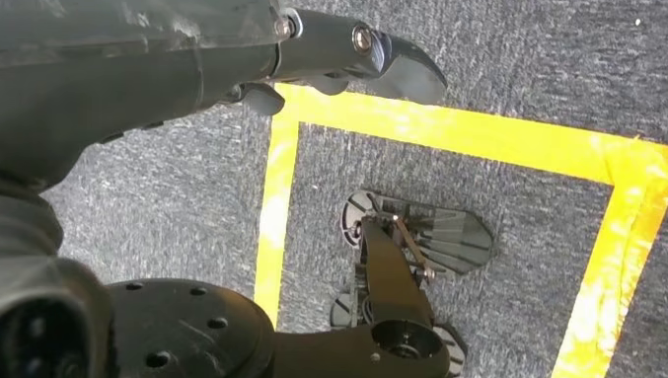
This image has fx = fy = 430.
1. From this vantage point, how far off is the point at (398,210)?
52.9 cm.
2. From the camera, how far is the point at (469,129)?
48.3 cm.
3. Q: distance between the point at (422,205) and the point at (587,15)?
25.7 cm.
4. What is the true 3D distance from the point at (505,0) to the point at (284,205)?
37.6 cm.
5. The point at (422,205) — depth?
51.3 cm.
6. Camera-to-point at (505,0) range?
44.6 cm.
